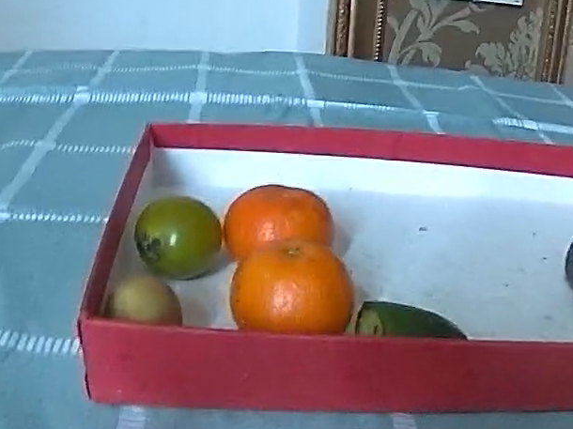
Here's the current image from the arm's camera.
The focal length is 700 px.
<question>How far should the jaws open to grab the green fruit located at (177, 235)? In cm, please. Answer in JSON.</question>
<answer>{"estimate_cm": 3.5}</answer>
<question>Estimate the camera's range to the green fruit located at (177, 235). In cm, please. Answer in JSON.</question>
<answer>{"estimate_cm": 27.5}</answer>
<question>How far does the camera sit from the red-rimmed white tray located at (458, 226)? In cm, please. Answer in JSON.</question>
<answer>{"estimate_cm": 34.6}</answer>
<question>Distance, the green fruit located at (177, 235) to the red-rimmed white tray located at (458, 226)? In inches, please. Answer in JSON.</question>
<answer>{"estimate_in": 6.0}</answer>
